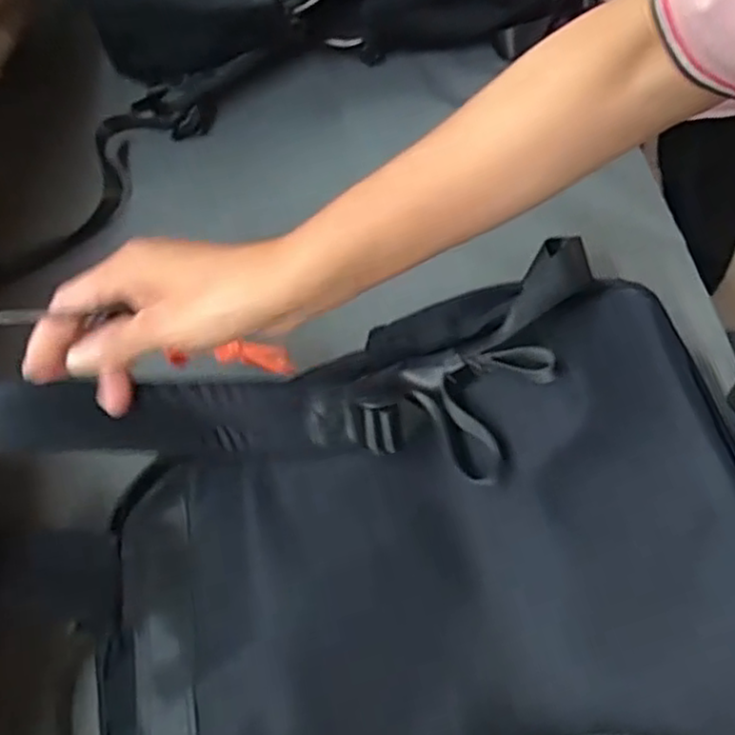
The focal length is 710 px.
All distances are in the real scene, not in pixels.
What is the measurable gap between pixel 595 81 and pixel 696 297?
27.5 centimetres

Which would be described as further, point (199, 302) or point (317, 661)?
point (317, 661)

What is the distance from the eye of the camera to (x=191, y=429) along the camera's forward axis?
39.6cm

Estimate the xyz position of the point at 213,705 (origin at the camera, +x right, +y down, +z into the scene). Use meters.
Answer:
(-0.074, 0.164, 0.379)

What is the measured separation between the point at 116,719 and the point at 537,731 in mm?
216

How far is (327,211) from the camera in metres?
0.331

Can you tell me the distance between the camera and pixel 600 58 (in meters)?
0.303

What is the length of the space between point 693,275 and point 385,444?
0.965 ft

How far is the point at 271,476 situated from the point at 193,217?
1.113 ft

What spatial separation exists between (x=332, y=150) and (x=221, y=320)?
0.403 m

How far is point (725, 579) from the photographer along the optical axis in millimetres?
330

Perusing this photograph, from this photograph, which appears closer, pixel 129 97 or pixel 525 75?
pixel 525 75

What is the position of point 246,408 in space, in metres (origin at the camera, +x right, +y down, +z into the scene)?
(-0.066, 0.021, 0.405)

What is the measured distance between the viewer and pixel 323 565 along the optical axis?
407 mm

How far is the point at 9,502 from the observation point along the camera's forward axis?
42.4cm

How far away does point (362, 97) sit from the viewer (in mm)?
656

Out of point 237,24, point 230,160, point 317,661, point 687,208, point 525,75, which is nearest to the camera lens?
point 525,75

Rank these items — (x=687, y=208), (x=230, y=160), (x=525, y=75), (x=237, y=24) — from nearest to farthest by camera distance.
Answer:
(x=525, y=75)
(x=237, y=24)
(x=230, y=160)
(x=687, y=208)

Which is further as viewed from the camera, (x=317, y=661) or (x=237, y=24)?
(x=237, y=24)

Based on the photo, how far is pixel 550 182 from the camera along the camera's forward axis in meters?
0.337

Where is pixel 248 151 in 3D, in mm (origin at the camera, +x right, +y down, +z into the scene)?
(-110, -200, 651)

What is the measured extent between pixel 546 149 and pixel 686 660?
24.1 centimetres

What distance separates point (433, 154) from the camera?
32.1 centimetres
